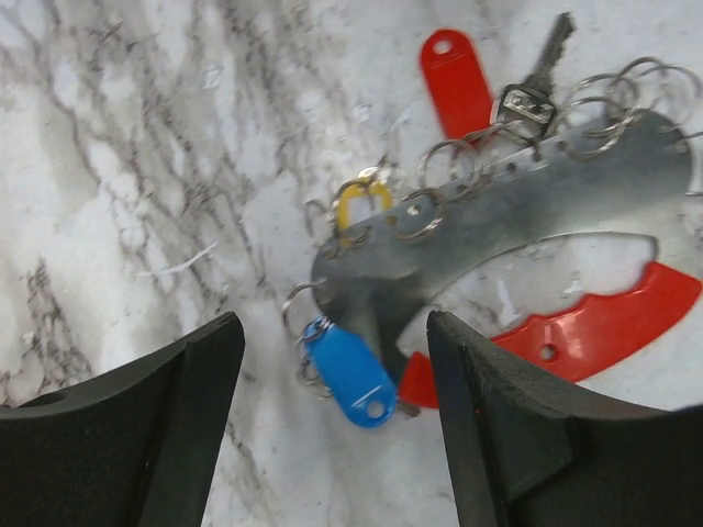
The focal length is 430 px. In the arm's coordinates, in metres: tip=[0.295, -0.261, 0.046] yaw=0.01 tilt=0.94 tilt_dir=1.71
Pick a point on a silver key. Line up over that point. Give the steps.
Silver key: at (525, 101)
Where the gripper would land: (348, 318)
Gap right in the image ~ 0.071 m
Gap up in the image ~ 0.084 m
Image right, in the arm's axes = (cos(yaw), sin(yaw)) = (cos(0.01), sin(0.01)) = (1.000, 0.010)
Image up, in the arm's axes = (-sin(yaw), cos(yaw)) = (-0.010, 1.000)
Move = gap right * image right + gap up * image up = 0.071 * (1.000, 0.010) + 0.084 * (-0.010, 1.000) = (0.070, 0.085) m
New position = tip + move = (0.295, -0.261) + (0.070, 0.085) = (0.365, -0.176) m
Distance to move = sqrt(0.070**2 + 0.085**2) = 0.110 m
Lined up already (within 0.02 m)? 0.110 >= 0.02, so no
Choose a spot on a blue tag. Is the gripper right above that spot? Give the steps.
Blue tag: at (365, 392)
Where the gripper would land: (348, 318)
Gap right in the image ~ 0.007 m
Gap up in the image ~ -0.028 m
Image right, in the arm's axes = (cos(yaw), sin(yaw)) = (cos(0.01), sin(0.01)) = (1.000, 0.010)
Image up, in the arm's axes = (-sin(yaw), cos(yaw)) = (-0.010, 1.000)
Move = gap right * image right + gap up * image up = 0.007 * (1.000, 0.010) + (-0.028) * (-0.010, 1.000) = (0.007, -0.028) m
New position = tip + move = (0.295, -0.261) + (0.007, -0.028) = (0.302, -0.289) m
Distance to move = sqrt(0.007**2 + (-0.028)**2) = 0.029 m
Lined up (within 0.02 m)? 0.029 >= 0.02, so no
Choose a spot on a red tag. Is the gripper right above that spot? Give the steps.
Red tag: at (450, 65)
Where the gripper would land: (348, 318)
Gap right in the image ~ 0.042 m
Gap up in the image ~ 0.101 m
Image right, in the arm's axes = (cos(yaw), sin(yaw)) = (cos(0.01), sin(0.01)) = (1.000, 0.010)
Image up, in the arm's axes = (-sin(yaw), cos(yaw)) = (-0.010, 1.000)
Move = gap right * image right + gap up * image up = 0.042 * (1.000, 0.010) + 0.101 * (-0.010, 1.000) = (0.041, 0.101) m
New position = tip + move = (0.295, -0.261) + (0.041, 0.101) = (0.336, -0.160) m
Distance to move = sqrt(0.041**2 + 0.101**2) = 0.109 m
Lined up (within 0.02 m)? 0.109 >= 0.02, so no
